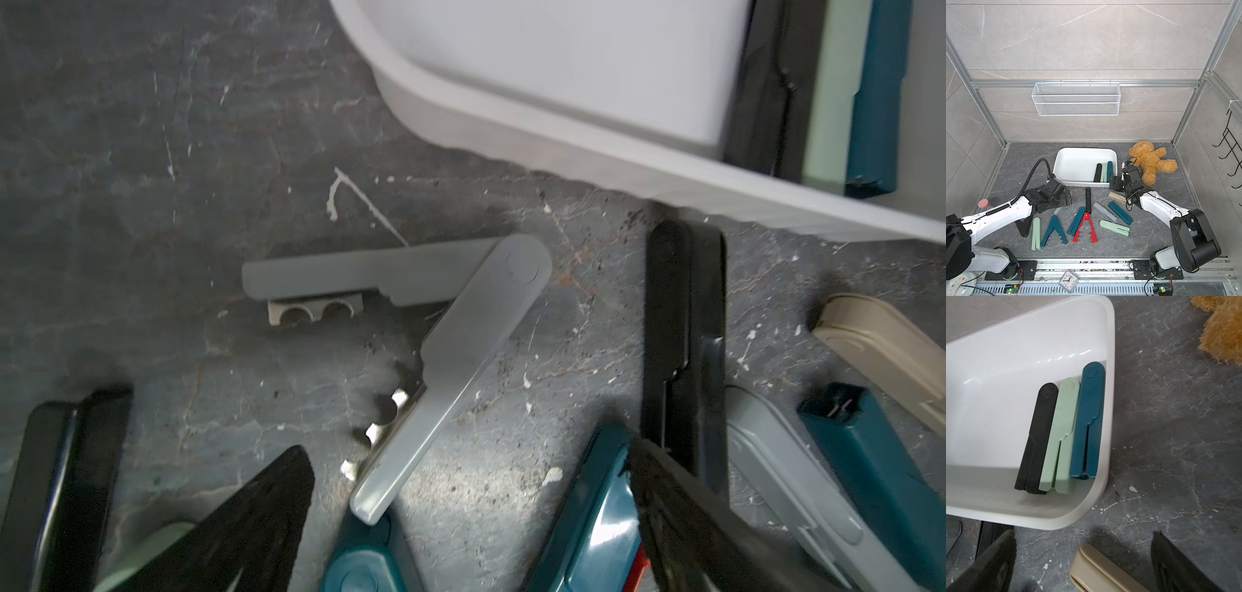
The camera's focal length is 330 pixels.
Seen from my wrist camera, is the grey pliers at pixel (476, 316) above or below my line, and how far?
Up 0.2 inches
How much more must the gripper move forward for its fingers to be level with the grey pliers at pixel (476, 316)?
Approximately 2.7 inches
